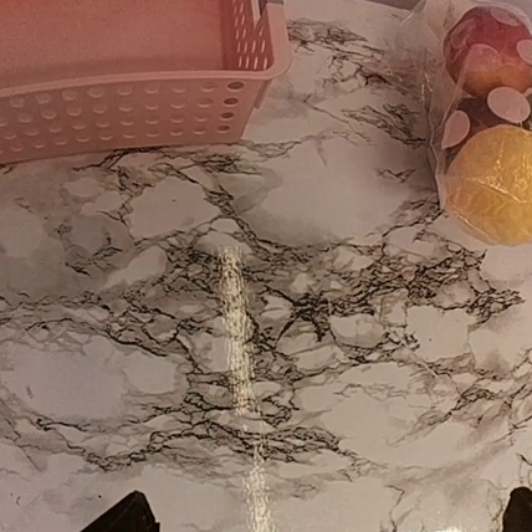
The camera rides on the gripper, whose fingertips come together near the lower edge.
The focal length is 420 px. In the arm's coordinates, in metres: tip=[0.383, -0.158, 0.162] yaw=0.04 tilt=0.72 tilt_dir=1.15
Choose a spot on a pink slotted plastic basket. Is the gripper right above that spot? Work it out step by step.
Pink slotted plastic basket: at (31, 76)
Spot straight below the gripper: (235, 443)
Gap right in the image ≈ -0.168 m
Gap up in the image ≈ 0.243 m
Image right, in the arm's axes = (cos(yaw), sin(yaw)) = (cos(0.04), sin(0.04)) = (0.999, 0.040)
Image up, in the arm's axes = (-sin(yaw), cos(yaw)) = (-0.040, 0.999)
Move = gap right × image right + gap up × image up = -0.168 × (0.999, 0.040) + 0.243 × (-0.040, 0.999) = (-0.178, 0.236) m
Target = tip + move = (0.383, -0.158) + (-0.178, 0.236) = (0.205, 0.078) m
Distance to move = √((-0.178)² + 0.236²) = 0.296 m
Lined up (within 0.02 m)? 0.296 ≥ 0.02, so no
